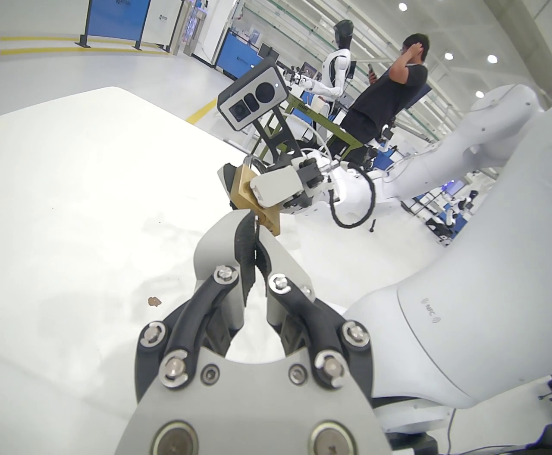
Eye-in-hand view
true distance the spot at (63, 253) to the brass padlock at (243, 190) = 0.23 m
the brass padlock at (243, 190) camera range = 0.12 m
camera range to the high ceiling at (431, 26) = 3.51 m
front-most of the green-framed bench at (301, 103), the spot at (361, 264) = the green-framed bench at (301, 103)
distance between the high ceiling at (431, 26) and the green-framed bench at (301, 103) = 4.68 m
